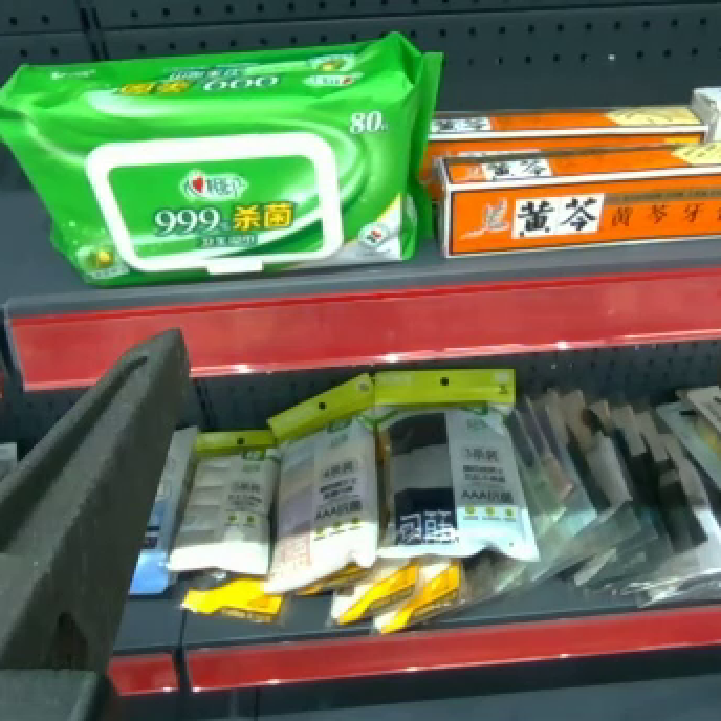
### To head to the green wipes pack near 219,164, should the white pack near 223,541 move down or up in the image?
up

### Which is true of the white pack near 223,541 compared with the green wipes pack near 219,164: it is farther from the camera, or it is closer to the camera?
farther

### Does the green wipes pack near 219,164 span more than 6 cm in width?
Yes

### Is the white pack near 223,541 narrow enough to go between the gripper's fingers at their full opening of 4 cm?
No

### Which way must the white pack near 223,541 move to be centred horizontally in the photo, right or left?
right

